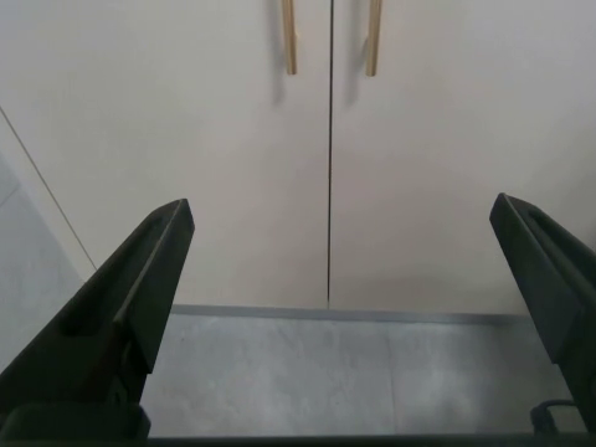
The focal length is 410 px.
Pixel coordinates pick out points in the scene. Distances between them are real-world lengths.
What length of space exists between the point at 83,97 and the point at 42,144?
0.305ft

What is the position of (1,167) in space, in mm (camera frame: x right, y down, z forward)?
(-373, -71, 526)

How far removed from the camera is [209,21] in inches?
14.81

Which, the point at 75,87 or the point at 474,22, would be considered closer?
the point at 474,22

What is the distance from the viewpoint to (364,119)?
43.2 centimetres

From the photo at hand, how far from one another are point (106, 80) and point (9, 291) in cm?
31.8

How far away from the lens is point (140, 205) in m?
0.536

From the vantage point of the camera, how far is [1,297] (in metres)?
0.527

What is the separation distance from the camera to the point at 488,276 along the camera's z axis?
23.44 inches

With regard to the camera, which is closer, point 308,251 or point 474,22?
point 474,22

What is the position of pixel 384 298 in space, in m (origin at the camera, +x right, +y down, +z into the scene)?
(0.137, 0.118, 0.637)

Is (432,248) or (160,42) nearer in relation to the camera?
(160,42)

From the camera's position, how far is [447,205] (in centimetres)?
50.7

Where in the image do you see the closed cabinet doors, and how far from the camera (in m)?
(440, 162), 0.463 m

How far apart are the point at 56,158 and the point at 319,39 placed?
0.342 metres

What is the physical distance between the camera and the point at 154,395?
70.2cm

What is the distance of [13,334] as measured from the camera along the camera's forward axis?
0.544 m

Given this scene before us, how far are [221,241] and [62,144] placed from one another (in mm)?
222
